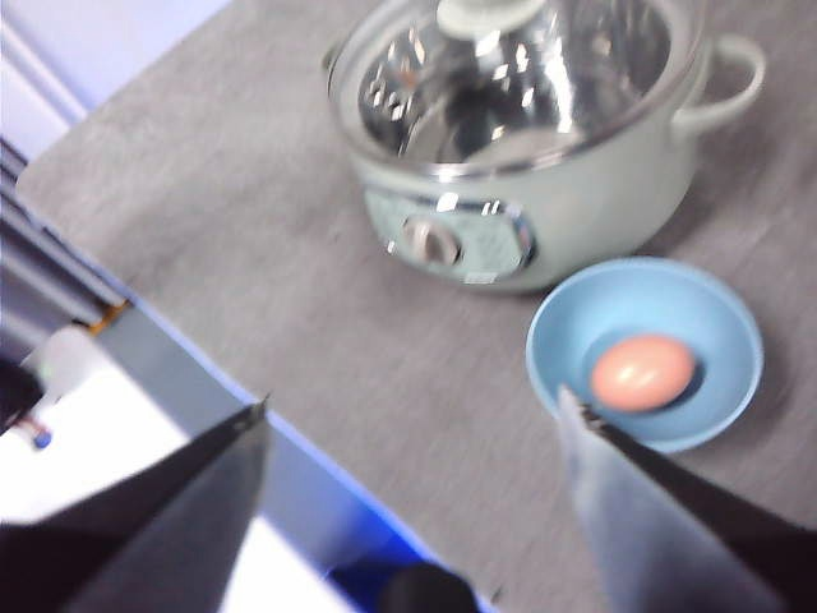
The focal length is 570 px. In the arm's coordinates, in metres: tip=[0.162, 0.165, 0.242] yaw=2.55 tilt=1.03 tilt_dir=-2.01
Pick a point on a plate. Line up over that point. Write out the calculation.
Plate: pixel (715, 321)
Spot straight below the gripper: (521, 600)
Offset right in the picture ≈ 0.131 m
Offset up in the picture ≈ 0.135 m
Picture right, in the arm's axes = (cos(yaw), sin(yaw)) = (cos(2.55), sin(2.55)) = (-0.830, 0.558)
Picture up, in the arm's axes = (-sin(yaw), cos(yaw)) = (-0.558, -0.830)
Move = offset right × picture right + offset up × picture up = 0.131 × (-0.830, 0.558) + 0.135 × (-0.558, -0.830) = (-0.184, -0.039) m
Target = tip + move = (0.162, 0.165) + (-0.184, -0.039) = (-0.022, 0.126) m
Length of the move = √((-0.184)² + (-0.039)²) = 0.188 m
Lined up to begin with (within 0.02 m)? 0.188 ≥ 0.02, so no
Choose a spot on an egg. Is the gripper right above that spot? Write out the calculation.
Egg: pixel (642, 374)
Spot straight below the gripper: (521, 600)
Offset right in the picture ≈ 0.084 m
Offset up in the picture ≈ 0.106 m
Picture right, in the arm's axes = (cos(yaw), sin(yaw)) = (cos(2.55), sin(2.55)) = (-0.830, 0.558)
Picture up, in the arm's axes = (-sin(yaw), cos(yaw)) = (-0.558, -0.830)
Move = offset right × picture right + offset up × picture up = 0.084 × (-0.830, 0.558) + 0.106 × (-0.558, -0.830) = (-0.129, -0.041) m
Target = tip + move = (0.162, 0.165) + (-0.129, -0.041) = (0.033, 0.124) m
Length of the move = √((-0.129)² + (-0.041)²) = 0.135 m
Lined up (within 0.02 m)? 0.135 ≥ 0.02, so no
